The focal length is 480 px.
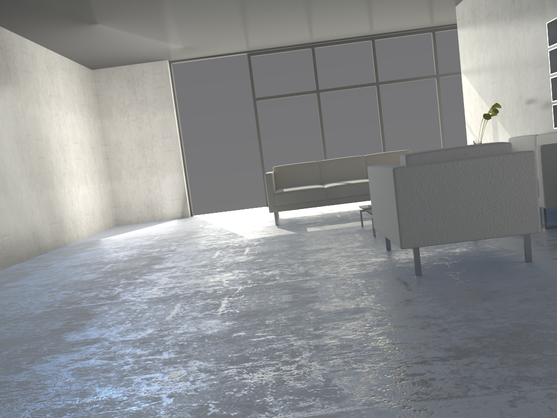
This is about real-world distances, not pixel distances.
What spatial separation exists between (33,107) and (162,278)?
351 cm

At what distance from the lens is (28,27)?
17.4 ft

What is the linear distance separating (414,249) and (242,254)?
1638 millimetres

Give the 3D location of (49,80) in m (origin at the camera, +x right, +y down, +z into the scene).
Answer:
(-2.91, -1.63, 6.12)

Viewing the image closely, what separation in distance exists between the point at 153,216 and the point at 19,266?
10.3 feet

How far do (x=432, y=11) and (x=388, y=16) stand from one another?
25.0 inches

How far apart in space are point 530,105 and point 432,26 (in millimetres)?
3176

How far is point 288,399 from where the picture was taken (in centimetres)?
143

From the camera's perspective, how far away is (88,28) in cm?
556

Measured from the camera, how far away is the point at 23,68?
5.51 meters

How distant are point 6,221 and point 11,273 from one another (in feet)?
2.30

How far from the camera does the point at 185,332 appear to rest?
2.14 metres

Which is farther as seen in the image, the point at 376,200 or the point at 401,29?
the point at 401,29

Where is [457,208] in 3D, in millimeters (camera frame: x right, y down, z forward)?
(947, -1, 2549)

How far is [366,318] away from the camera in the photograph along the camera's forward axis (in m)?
2.03

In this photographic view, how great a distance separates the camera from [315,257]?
11.2ft

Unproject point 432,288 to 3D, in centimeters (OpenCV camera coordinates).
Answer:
(75, 38, 235)

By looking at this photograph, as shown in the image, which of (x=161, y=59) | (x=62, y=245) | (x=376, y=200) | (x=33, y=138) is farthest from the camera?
(x=161, y=59)

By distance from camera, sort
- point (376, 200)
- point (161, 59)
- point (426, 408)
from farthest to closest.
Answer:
1. point (161, 59)
2. point (376, 200)
3. point (426, 408)

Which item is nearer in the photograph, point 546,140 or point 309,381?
point 309,381

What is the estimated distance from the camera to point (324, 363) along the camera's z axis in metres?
1.65

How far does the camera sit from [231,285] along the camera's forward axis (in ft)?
9.53

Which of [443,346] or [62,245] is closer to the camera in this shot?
[443,346]
